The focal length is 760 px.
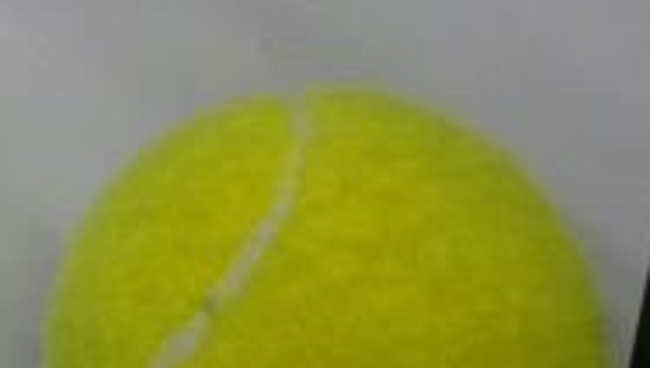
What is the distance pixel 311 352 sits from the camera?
2.55 inches

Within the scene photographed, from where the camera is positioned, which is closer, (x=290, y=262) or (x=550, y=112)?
(x=290, y=262)

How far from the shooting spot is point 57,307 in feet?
0.27

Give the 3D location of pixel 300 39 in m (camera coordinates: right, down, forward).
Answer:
(-0.006, -0.029, 0.157)

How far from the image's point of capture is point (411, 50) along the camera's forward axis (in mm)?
158

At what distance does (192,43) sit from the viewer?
0.509 feet

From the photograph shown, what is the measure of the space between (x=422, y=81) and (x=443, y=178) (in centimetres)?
8.3

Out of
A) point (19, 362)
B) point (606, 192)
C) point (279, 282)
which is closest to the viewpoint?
point (279, 282)

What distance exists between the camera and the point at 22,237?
13.3cm

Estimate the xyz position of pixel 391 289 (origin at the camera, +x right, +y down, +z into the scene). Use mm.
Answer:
(5, 9, 67)

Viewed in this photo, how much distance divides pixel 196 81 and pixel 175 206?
8.1cm

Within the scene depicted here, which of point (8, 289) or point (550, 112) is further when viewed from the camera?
point (550, 112)

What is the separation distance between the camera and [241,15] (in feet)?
0.52

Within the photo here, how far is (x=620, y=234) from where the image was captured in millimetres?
144

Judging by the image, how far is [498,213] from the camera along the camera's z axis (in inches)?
3.01

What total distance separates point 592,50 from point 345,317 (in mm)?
114

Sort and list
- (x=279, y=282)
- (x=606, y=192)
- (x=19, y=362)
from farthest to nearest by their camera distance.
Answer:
(x=606, y=192)
(x=19, y=362)
(x=279, y=282)

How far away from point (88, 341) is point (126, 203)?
15 millimetres

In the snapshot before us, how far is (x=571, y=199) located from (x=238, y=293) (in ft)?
0.31

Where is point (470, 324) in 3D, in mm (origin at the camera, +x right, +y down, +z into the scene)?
(12, 12, 68)

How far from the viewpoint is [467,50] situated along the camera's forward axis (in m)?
0.16

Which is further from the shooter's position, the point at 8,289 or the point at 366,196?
the point at 8,289
